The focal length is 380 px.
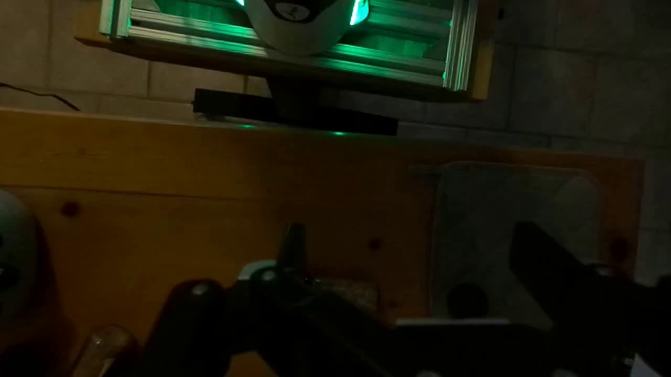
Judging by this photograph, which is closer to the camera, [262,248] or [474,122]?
[262,248]

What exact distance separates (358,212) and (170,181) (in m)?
0.219

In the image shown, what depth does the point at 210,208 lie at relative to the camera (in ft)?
1.460

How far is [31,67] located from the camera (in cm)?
120.2

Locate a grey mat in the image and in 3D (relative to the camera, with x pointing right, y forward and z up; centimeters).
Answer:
(513, 210), at (20.6, 45.2, -2.3)

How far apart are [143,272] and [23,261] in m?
0.113

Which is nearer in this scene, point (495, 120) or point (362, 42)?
point (362, 42)

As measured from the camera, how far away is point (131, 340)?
0.435m

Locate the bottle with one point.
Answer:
[350, 291]

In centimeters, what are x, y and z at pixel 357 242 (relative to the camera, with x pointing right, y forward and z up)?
(2.4, 45.2, -6.1)

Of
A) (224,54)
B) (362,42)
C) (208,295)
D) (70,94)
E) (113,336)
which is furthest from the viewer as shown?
(70,94)

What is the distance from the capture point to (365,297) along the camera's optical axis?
16.15 inches

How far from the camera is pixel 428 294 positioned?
457 millimetres

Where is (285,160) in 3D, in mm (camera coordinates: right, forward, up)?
(-61, 447, 35)

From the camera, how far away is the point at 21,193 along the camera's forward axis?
431mm

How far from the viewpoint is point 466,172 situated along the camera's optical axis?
0.447 m

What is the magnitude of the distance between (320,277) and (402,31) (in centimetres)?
37.7

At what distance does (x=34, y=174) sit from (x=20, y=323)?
6.59 inches

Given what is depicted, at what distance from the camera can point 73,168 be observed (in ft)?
1.428
